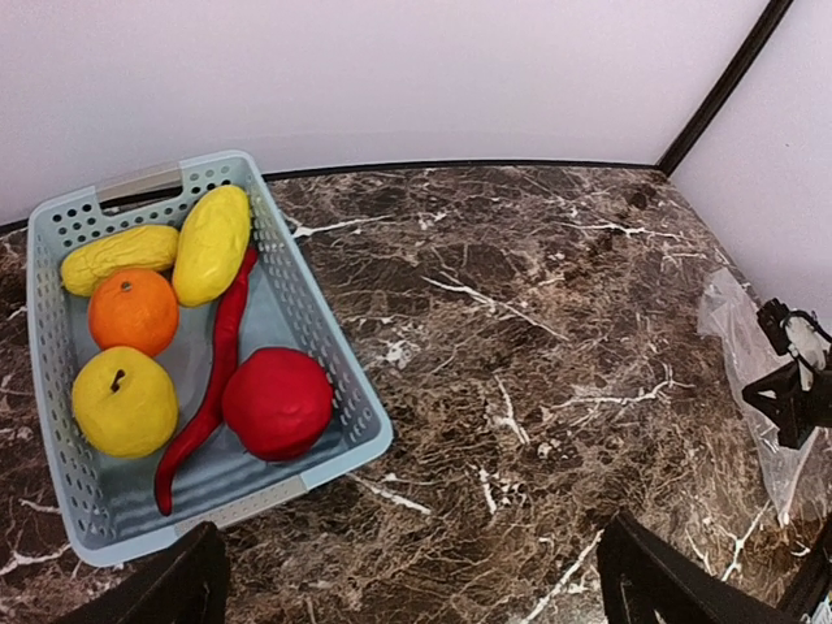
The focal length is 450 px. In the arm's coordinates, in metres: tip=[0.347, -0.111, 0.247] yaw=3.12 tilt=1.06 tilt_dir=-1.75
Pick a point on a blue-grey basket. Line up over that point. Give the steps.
Blue-grey basket: pixel (113, 523)
Where the gripper would land: (326, 577)
Offset right in the image ≈ -0.158 m
Offset up in the image ≈ 0.015 m
Image right, in the arm's axes = (cos(yaw), sin(yaw)) = (cos(3.12), sin(3.12)) = (-1.000, 0.022)
Image up, in the arm's axes = (-sin(yaw), cos(yaw)) = (-0.022, -1.000)
Move = offset right * image right + offset up * image up = -0.158 * (-1.000, 0.022) + 0.015 * (-0.022, -1.000) = (0.158, -0.018) m
Goal = tip + move = (0.347, -0.111) + (0.158, -0.018) = (0.505, -0.129) m
Length of the move = sqrt(0.158^2 + (-0.018)^2) = 0.159 m
Lined up before the move (within 0.02 m)? 0.159 >= 0.02, so no
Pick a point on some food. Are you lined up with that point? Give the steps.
Food: pixel (217, 224)
Where the gripper would land: (326, 577)
Offset right in the image ≈ -0.116 m
Offset up in the image ≈ 0.246 m
Image right, in the arm's axes = (cos(yaw), sin(yaw)) = (cos(3.12), sin(3.12)) = (-1.000, 0.022)
Image up, in the arm's axes = (-sin(yaw), cos(yaw)) = (-0.022, -1.000)
Move = offset right * image right + offset up * image up = -0.116 * (-1.000, 0.022) + 0.246 * (-0.022, -1.000) = (0.111, -0.249) m
Goal = tip + move = (0.347, -0.111) + (0.111, -0.249) = (0.458, -0.360) m
Length of the move = sqrt(0.111^2 + (-0.249)^2) = 0.273 m
Lined up (within 0.02 m)? 0.273 >= 0.02, so no
